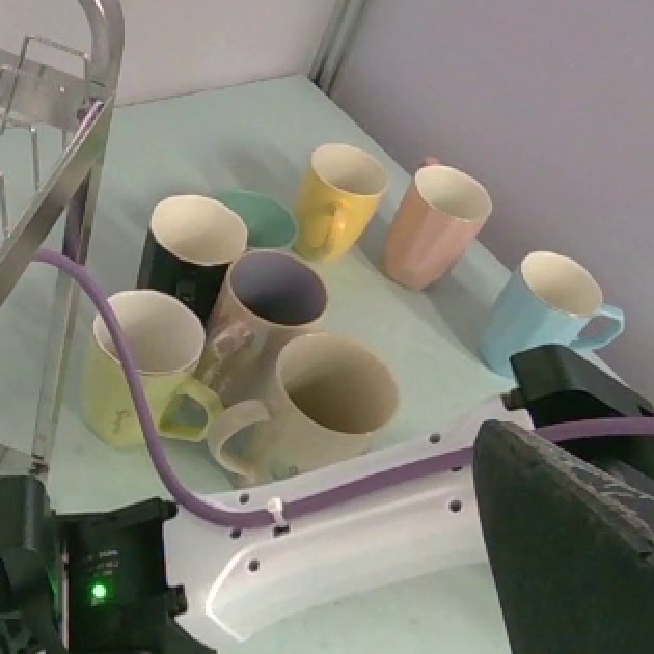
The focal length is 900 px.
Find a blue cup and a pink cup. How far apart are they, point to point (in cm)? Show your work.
Blue cup: pixel (551, 300), depth ≈ 83.8 cm
Pink cup: pixel (447, 206), depth ≈ 89.5 cm
Gap in the image plane ≈ 12.7 cm
Depth gap = 89.5 - 83.8 = 5.7 cm
Total distance = sqrt(gap in the image plane^2 + depth gap^2) = sqrt(12.7^2 + 5.7^2) = 13.9 cm
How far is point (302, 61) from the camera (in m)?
1.155
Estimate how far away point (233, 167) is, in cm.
99.5
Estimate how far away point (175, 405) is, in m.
0.665
